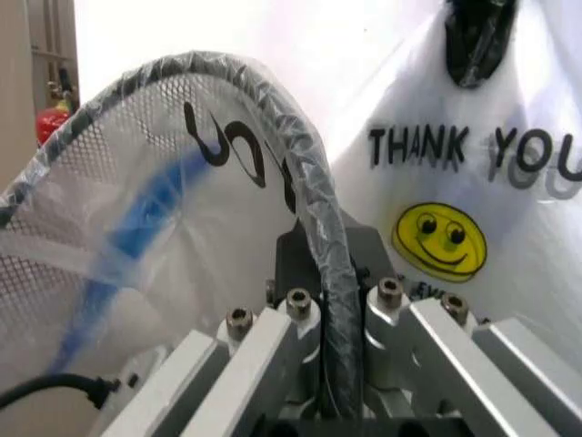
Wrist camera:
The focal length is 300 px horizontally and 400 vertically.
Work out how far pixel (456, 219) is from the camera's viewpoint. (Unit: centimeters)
33.7
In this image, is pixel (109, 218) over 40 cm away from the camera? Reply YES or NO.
NO
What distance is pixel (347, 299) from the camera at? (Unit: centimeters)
9.6
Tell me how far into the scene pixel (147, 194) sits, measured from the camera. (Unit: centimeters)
17.5
